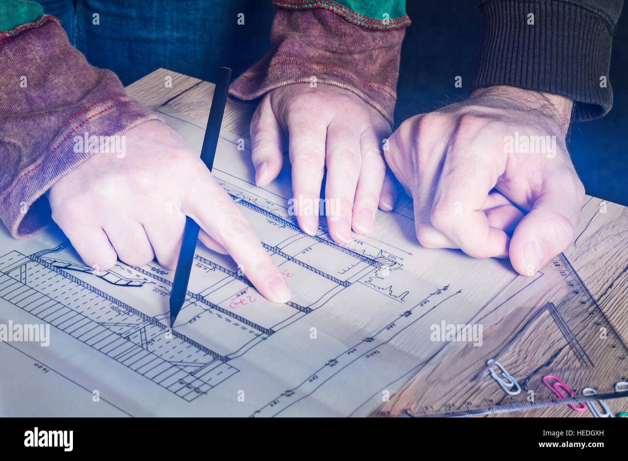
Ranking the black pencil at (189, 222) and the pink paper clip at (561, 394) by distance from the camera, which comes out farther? The black pencil.
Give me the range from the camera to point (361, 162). 52.7 centimeters.
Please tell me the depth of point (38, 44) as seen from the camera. 49.3 centimeters.
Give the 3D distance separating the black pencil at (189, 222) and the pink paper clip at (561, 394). 22.5 centimeters.
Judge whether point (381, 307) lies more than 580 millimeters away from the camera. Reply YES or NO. NO.
